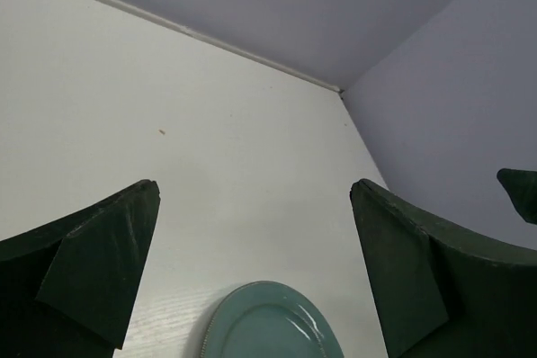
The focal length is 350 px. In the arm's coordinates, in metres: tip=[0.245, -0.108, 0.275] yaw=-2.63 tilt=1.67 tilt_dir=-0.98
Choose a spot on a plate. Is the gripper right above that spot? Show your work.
Plate: pixel (264, 319)
Going straight down, the gripper lands at: (72, 345)
Gap right in the picture ≈ 0.206 m
Gap up in the picture ≈ 0.068 m
Picture right, in the arm's axes = (cos(yaw), sin(yaw)) = (cos(-2.63), sin(-2.63)) = (-0.872, -0.490)
Picture up, in the arm's axes = (-sin(yaw), cos(yaw)) = (0.490, -0.872)
Move = gap right × picture right + gap up × picture up = 0.206 × (-0.872, -0.490) + 0.068 × (0.490, -0.872) = (-0.146, -0.160) m
Target = tip + move = (0.245, -0.108) + (-0.146, -0.160) = (0.099, -0.268) m
Length of the move = √((-0.146)² + (-0.160)²) = 0.217 m
Lined up (within 0.02 m)? 0.217 ≥ 0.02, so no
